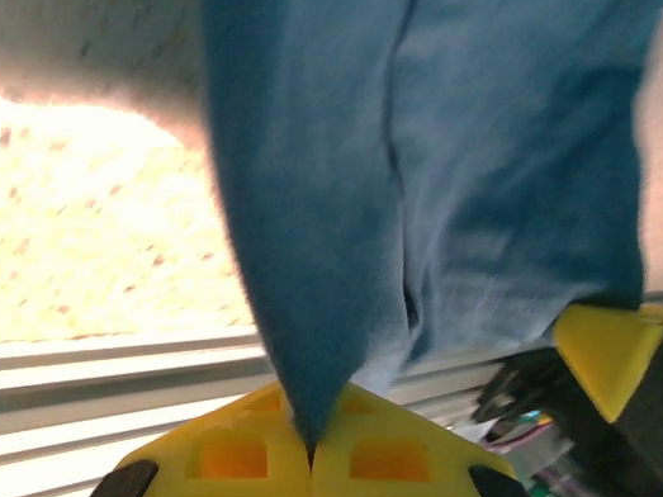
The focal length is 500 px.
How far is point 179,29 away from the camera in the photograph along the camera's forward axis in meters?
0.115

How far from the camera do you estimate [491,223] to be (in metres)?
0.208

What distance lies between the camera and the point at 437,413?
14.52 inches

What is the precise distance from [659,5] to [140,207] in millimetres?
219

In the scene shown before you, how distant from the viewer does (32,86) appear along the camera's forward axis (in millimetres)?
106

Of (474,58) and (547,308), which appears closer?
(474,58)

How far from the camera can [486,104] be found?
18.6cm

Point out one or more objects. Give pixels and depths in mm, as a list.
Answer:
- cloth (407,152): 177 mm

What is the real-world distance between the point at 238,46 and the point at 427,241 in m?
0.115

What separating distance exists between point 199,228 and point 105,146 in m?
0.041

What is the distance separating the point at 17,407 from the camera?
16.3 centimetres

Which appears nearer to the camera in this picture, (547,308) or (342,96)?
(342,96)

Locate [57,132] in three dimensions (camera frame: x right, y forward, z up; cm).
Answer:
(-6.7, 11.5, 2.8)

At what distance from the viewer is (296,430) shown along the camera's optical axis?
2.84 inches

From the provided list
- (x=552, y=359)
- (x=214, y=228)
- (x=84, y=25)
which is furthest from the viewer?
(x=552, y=359)

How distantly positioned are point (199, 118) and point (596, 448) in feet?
1.303

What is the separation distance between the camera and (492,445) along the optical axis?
1.634ft

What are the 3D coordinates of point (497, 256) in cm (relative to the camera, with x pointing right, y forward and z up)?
(6.9, 20.9, -0.3)
